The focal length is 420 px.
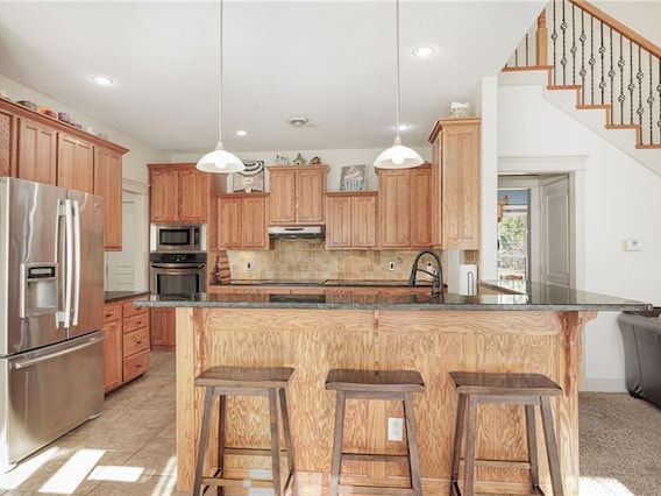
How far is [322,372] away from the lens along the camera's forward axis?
2.28 m

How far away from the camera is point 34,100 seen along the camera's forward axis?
11.8 ft

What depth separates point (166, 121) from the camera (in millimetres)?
4485

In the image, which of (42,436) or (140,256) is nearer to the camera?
(42,436)

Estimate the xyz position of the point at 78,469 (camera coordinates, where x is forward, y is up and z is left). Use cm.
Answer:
(253, -137, 156)

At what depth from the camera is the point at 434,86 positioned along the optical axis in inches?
140

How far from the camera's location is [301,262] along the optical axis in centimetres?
591

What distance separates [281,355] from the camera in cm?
228

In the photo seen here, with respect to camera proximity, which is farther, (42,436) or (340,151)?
(340,151)

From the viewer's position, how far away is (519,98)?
3874 millimetres

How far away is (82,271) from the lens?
3.10 meters

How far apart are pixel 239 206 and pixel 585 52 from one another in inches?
172

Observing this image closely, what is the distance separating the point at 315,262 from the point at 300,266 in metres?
0.22

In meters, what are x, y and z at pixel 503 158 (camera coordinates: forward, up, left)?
(3.89, 0.82, -1.58)

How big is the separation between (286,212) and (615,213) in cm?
360

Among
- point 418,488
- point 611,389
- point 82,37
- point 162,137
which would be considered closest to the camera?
point 418,488

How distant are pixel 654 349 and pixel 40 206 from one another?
4.76 meters

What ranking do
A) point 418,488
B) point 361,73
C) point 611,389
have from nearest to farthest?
point 418,488 < point 361,73 < point 611,389

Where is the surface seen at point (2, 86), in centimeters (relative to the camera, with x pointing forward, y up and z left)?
(325, 128, 261)

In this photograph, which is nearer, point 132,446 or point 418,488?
point 418,488

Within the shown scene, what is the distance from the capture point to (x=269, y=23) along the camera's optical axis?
2.60m

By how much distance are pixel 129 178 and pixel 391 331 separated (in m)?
4.19

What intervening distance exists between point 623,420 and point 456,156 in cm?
246
